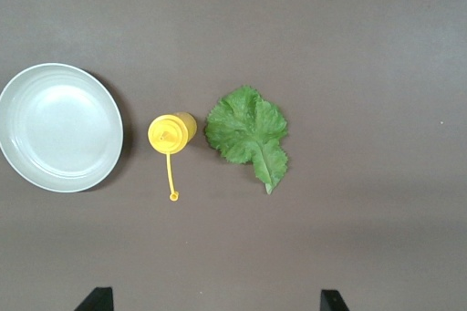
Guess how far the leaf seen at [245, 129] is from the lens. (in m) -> 0.548 m.
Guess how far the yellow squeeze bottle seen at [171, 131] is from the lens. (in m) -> 0.412 m.
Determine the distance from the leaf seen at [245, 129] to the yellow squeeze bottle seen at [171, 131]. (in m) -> 0.163 m.
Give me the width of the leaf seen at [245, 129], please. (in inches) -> 5.5 in.
